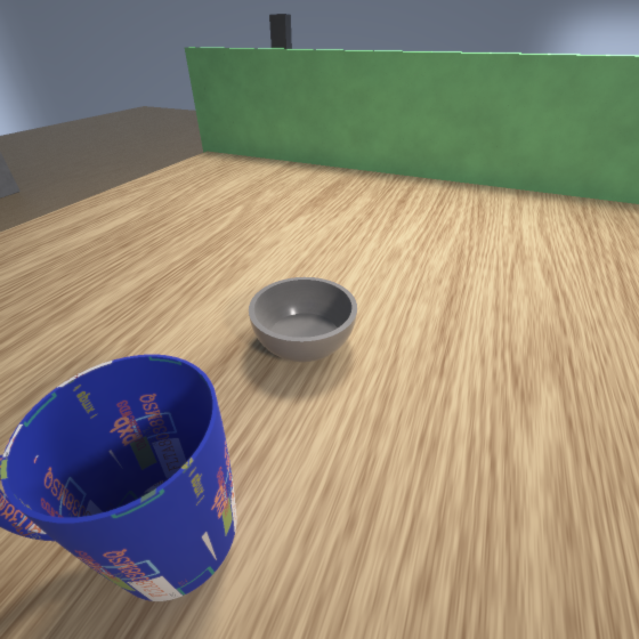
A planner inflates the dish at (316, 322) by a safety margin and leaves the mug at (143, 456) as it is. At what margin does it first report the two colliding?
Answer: approx. 96 millimeters
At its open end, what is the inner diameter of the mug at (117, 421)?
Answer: approx. 75 millimeters
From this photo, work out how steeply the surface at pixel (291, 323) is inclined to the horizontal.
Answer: approx. 0 degrees
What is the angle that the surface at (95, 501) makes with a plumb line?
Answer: approx. 4 degrees
